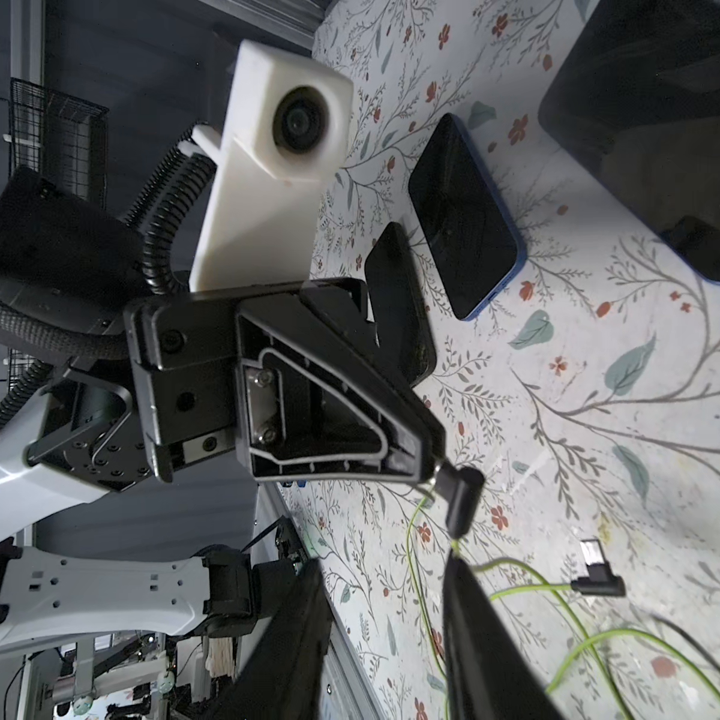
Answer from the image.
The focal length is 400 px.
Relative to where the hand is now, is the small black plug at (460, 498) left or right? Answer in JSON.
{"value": "right"}
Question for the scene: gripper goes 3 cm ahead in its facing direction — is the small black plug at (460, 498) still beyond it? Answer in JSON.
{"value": false}
